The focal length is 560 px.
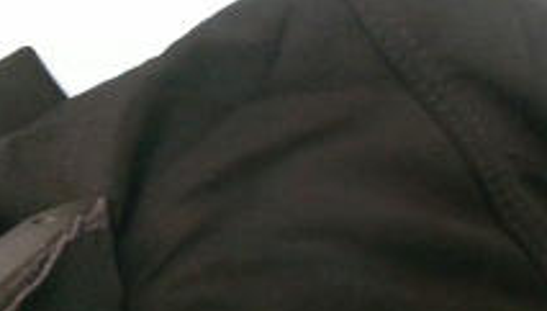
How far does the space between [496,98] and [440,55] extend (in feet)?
0.042

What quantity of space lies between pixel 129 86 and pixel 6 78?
1.24 inches

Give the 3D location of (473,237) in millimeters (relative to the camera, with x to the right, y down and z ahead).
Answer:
(35, 14, 93)

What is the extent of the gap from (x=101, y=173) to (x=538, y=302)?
3.15 inches

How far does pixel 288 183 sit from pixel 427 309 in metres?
0.033

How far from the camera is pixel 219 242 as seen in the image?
0.099m

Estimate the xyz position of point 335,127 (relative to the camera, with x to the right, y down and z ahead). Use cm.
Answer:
(1.1, -0.5, 10.1)

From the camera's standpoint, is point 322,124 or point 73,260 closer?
point 73,260

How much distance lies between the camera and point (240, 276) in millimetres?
96

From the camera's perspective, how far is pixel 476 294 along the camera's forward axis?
0.302 ft

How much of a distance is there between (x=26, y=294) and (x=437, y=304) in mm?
63

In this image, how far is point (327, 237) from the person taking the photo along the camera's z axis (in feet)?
0.314

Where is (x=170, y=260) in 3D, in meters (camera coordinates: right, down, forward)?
(-0.018, 0.019, 0.100)

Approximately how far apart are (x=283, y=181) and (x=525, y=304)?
0.047 meters

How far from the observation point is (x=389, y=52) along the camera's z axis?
99 millimetres

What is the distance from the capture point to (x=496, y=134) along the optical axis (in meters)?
0.096

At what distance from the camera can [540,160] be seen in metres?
0.095

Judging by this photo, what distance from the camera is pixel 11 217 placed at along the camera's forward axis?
0.107 meters

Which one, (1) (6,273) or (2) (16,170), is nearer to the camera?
(1) (6,273)

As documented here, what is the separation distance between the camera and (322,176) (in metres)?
0.099

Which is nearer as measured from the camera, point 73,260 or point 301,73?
point 73,260
